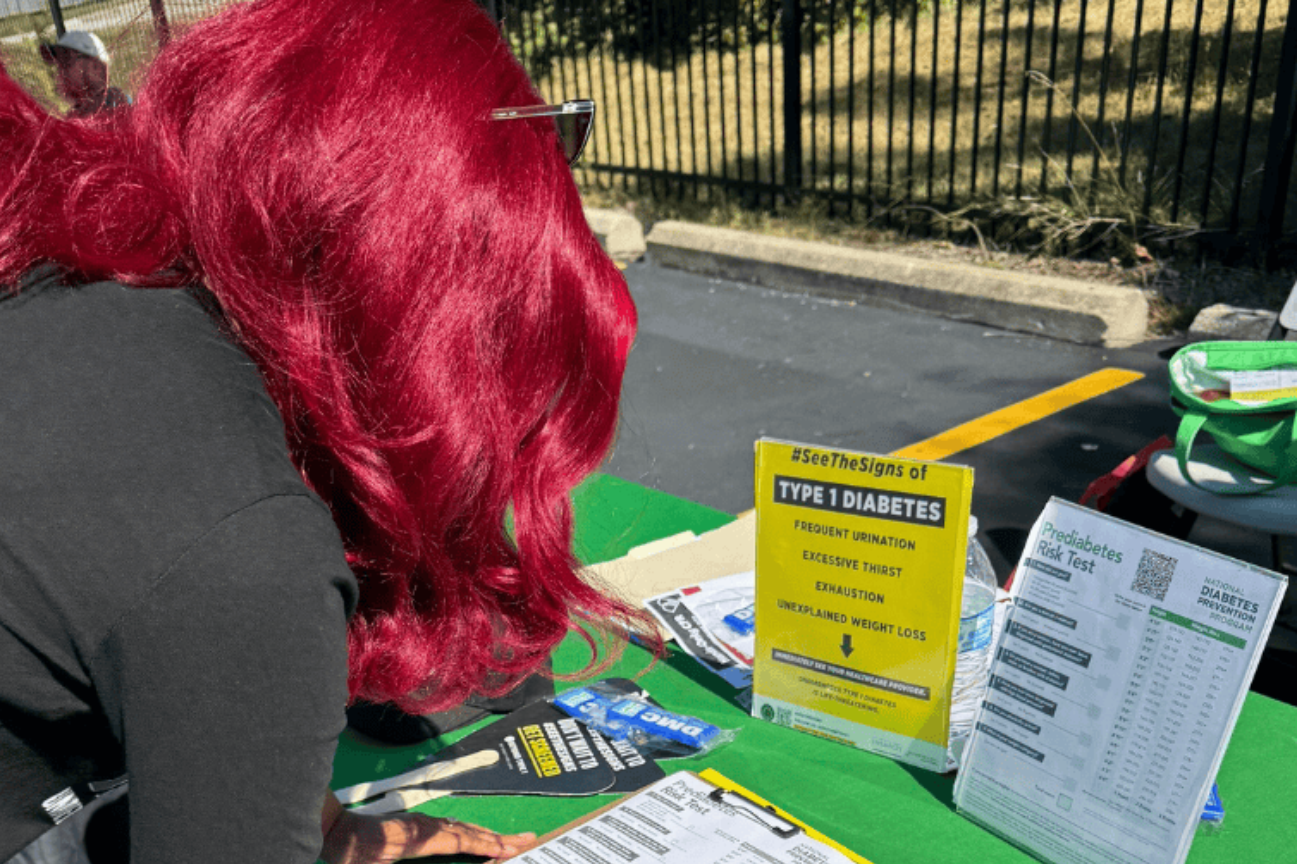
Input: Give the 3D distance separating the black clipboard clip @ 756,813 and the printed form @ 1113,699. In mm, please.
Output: Just about 295 mm.
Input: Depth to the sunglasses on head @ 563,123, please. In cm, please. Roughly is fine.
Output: Estimated at 119 cm.
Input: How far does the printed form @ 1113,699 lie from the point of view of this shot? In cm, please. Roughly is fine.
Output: It's roughly 129 cm from the lens.
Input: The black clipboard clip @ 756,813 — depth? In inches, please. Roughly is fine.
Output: Depth: 55 in.
